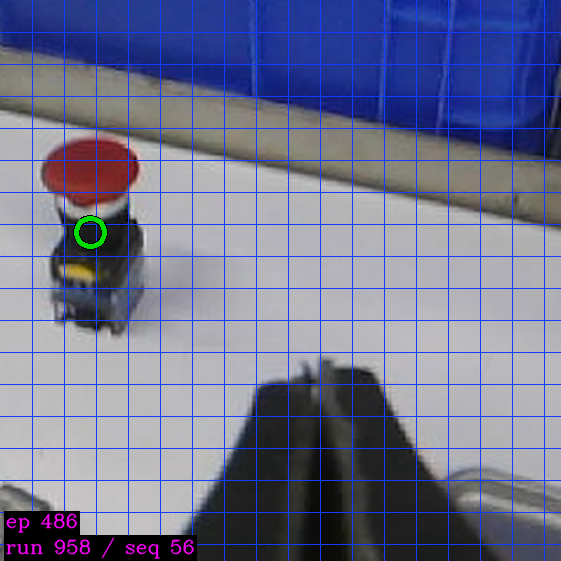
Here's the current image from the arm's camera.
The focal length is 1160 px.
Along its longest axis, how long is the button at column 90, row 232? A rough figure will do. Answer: 84 millimetres.
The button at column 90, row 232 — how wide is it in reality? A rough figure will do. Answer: 35 millimetres.
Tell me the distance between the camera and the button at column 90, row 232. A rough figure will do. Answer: 464 millimetres.
